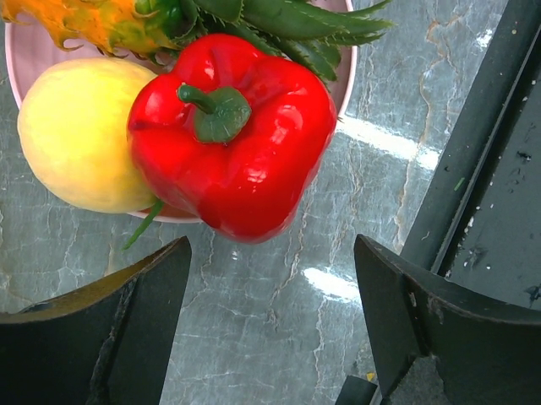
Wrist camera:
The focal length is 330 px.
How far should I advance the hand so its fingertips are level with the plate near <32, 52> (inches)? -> 4.5in
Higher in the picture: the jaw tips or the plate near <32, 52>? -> the plate near <32, 52>
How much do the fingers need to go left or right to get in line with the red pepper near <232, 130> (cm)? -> 1.2cm left
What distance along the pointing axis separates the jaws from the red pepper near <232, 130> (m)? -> 0.006m
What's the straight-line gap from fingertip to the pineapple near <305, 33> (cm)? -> 9.5cm
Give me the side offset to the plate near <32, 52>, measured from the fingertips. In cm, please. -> 14.4cm left
